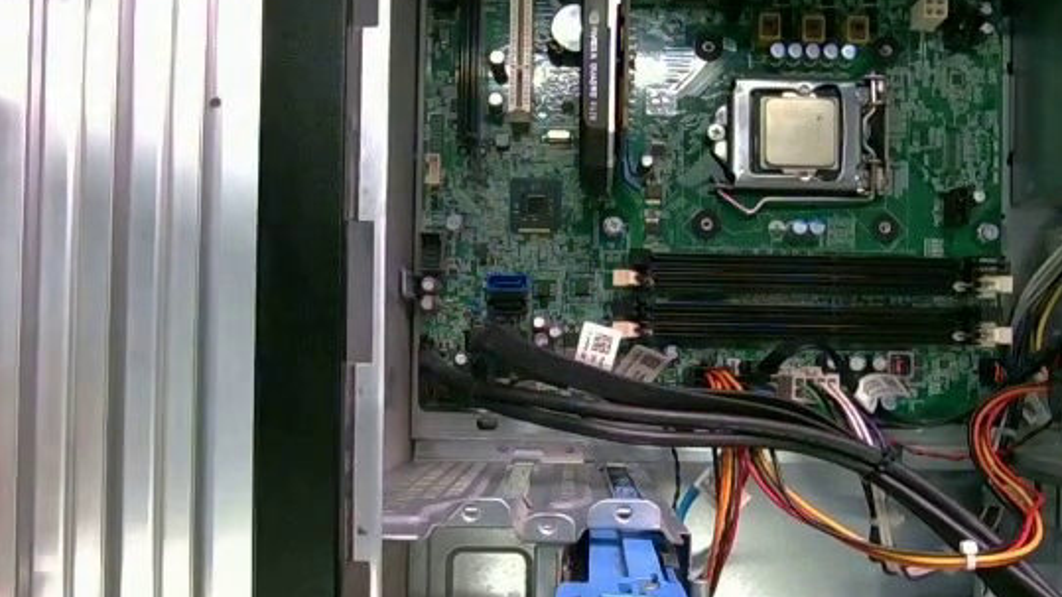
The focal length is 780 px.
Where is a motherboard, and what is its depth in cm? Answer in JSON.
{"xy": [716, 95], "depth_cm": 32.8}
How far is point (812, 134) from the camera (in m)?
0.32
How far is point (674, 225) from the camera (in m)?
0.33
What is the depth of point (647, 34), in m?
0.33
